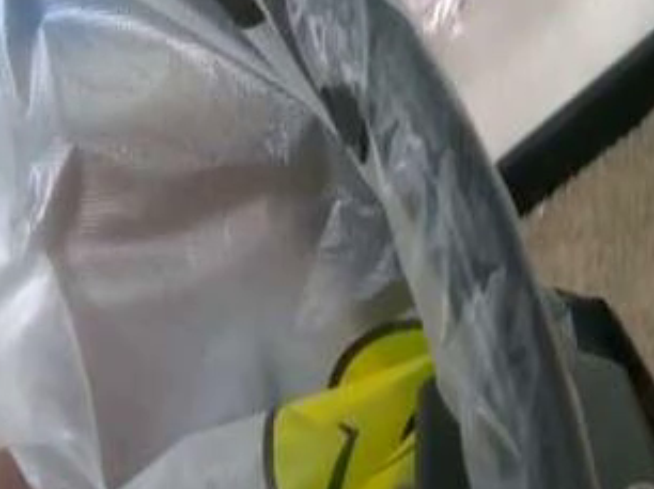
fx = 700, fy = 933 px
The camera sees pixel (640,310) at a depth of 17.9 in.
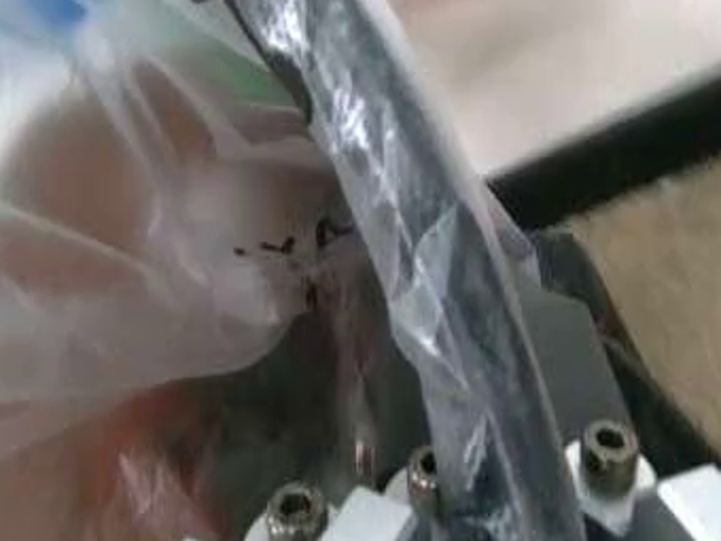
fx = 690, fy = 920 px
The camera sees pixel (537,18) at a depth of 16.4 in.
